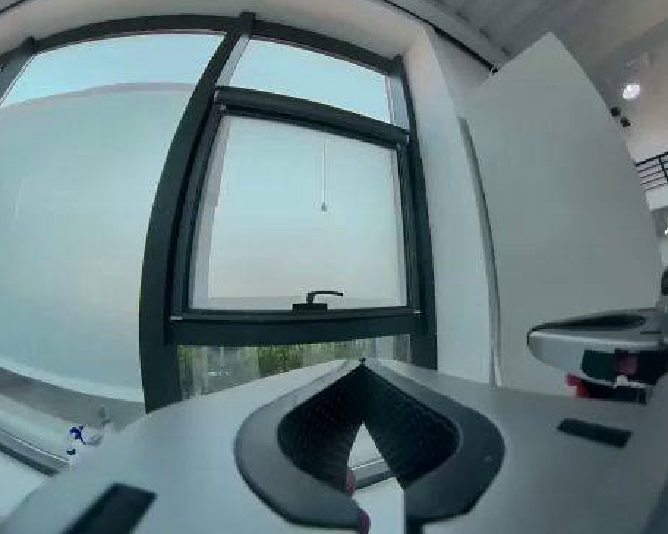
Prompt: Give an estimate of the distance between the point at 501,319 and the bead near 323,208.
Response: Approx. 71.3 centimeters

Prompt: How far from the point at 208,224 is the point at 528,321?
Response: Approx. 98.8 centimeters

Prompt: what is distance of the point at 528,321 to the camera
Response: Approx. 42.8 centimeters

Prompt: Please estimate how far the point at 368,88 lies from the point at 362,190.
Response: Approx. 71.2 centimeters

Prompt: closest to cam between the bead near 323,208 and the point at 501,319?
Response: The point at 501,319

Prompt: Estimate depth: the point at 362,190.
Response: Approx. 90.6 centimeters

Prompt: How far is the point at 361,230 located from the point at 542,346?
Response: Approx. 78.3 centimeters

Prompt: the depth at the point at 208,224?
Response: Approx. 70.0 centimeters

